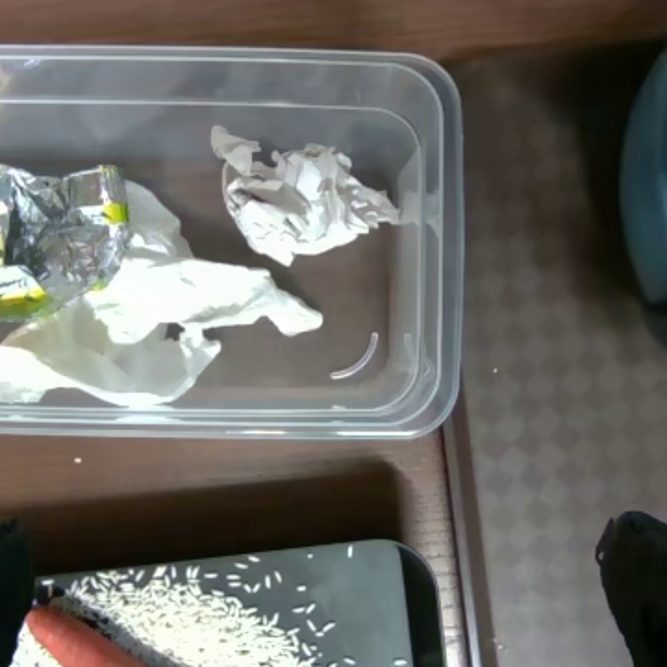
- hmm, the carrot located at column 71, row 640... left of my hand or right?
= left
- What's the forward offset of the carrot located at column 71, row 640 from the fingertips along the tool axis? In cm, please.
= 11.7
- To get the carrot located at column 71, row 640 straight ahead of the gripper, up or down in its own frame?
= down
